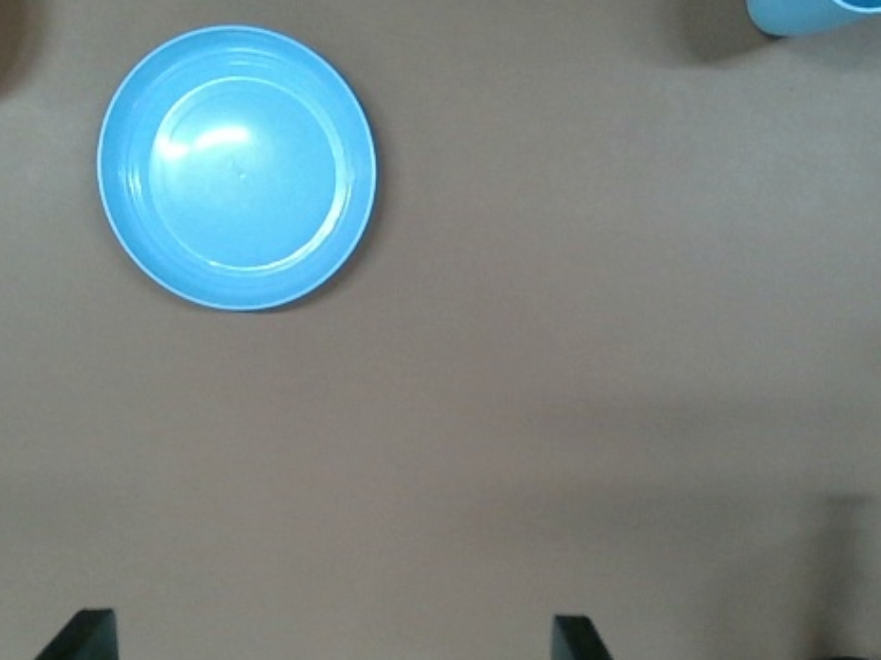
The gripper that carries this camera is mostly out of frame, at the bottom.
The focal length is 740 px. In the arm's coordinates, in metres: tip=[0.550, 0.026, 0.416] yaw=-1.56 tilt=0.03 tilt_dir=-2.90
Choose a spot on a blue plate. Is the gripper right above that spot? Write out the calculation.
Blue plate: pixel (237, 166)
Where the gripper would land: (366, 361)
Gap right in the image: about -0.092 m
Gap up in the image: about 0.148 m
Image right, in the arm's axes = (cos(yaw), sin(yaw)) = (cos(-1.56), sin(-1.56)) = (0.011, -1.000)
Image up, in the arm's axes = (-sin(yaw), cos(yaw)) = (1.000, 0.011)
Move = gap right * image right + gap up * image up = -0.092 * (0.011, -1.000) + 0.148 * (1.000, 0.011) = (0.147, 0.094) m
Target = tip + move = (0.550, 0.026) + (0.147, 0.094) = (0.697, 0.120) m
Distance to move = sqrt(0.147^2 + 0.094^2) = 0.174 m
Lined up (within 0.02 m)? 0.174 >= 0.02, so no
